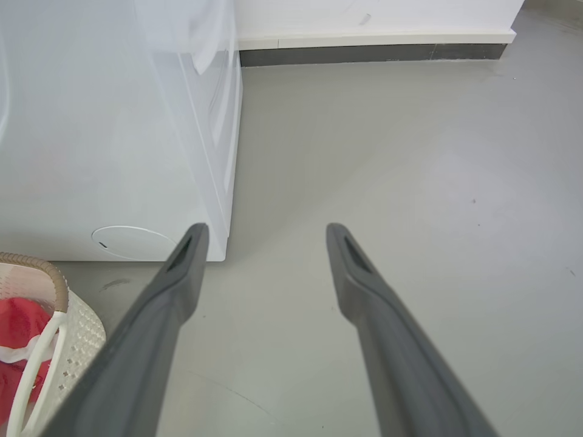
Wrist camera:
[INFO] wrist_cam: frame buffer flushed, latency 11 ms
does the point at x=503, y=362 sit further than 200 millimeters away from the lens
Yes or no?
yes

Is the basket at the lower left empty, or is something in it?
Something is in it

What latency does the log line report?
The log line reports a latency of 11 ms.

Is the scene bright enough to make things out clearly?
Yes, the scene is evenly and brightly lit.

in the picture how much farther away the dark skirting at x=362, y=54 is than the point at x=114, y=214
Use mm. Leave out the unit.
456

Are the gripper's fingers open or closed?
The gripper is open, with a gap between its two fingers.

